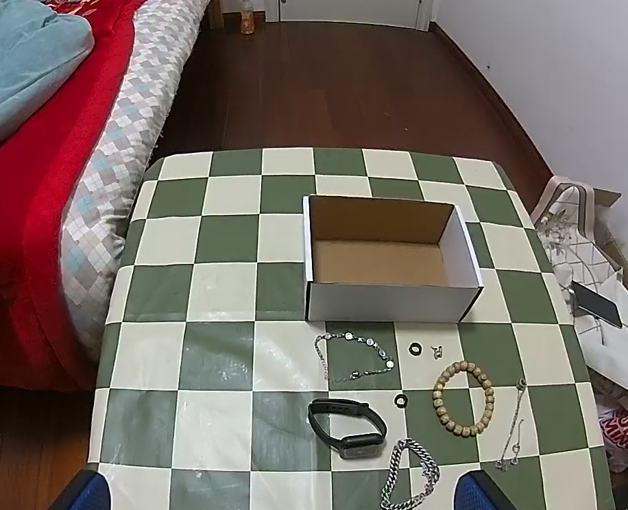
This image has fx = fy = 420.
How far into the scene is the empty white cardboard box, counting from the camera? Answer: ~494 millimeters
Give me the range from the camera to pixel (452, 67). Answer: ~1899 millimeters
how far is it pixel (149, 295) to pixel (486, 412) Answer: ~383 millimeters
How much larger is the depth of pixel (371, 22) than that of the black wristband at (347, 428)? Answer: ~1813 millimeters
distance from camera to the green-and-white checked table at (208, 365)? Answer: ~396 millimeters
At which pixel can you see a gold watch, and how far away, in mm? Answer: not in this picture
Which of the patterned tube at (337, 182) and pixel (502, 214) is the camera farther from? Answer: not in the image
